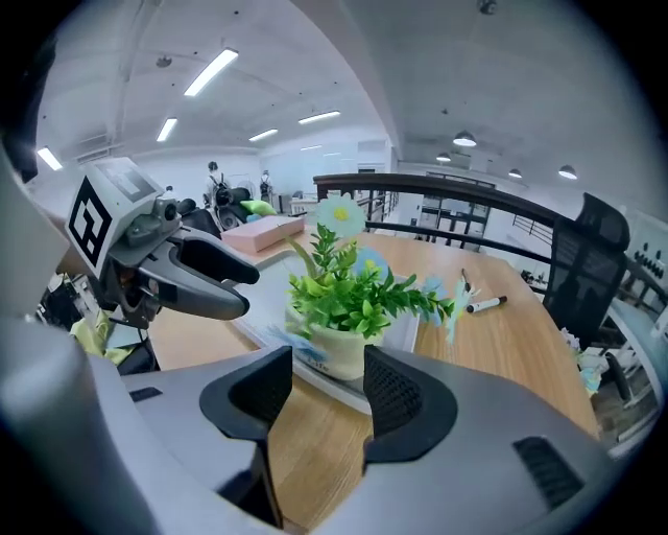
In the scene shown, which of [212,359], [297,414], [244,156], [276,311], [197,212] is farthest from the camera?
[244,156]

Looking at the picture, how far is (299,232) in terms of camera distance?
2.465 ft

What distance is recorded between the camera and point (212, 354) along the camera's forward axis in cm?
20.0

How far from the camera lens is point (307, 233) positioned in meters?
0.728

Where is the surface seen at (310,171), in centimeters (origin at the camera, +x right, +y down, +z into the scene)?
(-69.0, -328.7, 484.8)

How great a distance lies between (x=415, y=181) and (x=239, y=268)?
2.404 feet

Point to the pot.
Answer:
[336, 352]

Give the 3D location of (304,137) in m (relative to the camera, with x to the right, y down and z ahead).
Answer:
(-0.891, -4.406, 4.368)

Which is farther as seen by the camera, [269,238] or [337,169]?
[337,169]

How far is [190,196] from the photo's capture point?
3760 millimetres

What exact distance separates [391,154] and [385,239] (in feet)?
16.727

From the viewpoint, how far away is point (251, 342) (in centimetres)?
22.6

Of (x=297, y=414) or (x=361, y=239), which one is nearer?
(x=297, y=414)

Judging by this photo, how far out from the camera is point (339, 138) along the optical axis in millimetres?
4103

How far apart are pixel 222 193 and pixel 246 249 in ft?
3.968

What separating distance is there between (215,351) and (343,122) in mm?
5884

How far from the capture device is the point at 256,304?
0.987ft

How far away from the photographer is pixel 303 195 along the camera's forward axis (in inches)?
209.98
